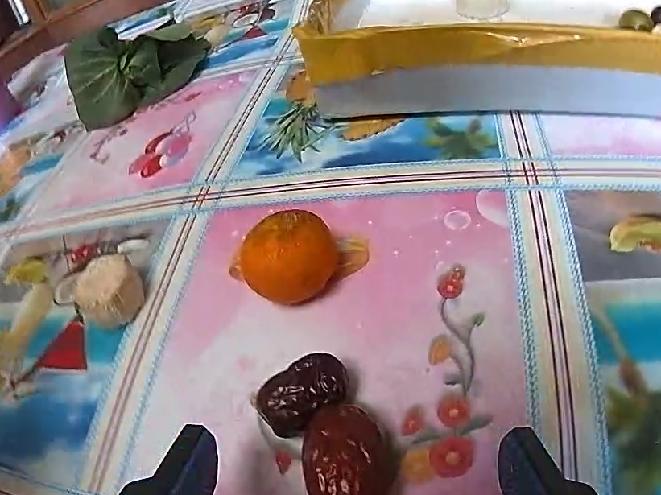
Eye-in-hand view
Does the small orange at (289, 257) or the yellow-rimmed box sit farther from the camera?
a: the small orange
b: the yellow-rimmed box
b

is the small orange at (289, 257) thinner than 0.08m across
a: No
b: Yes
b

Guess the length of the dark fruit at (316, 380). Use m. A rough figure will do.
0.03m

